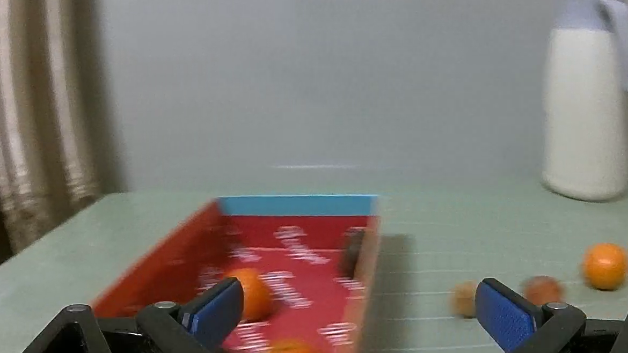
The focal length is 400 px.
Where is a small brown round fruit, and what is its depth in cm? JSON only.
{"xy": [463, 294], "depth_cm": 27.1}
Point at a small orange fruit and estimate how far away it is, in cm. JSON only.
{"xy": [603, 267], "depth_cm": 27.0}
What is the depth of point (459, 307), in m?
0.272
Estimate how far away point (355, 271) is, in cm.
32.7
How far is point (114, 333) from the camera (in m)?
0.080
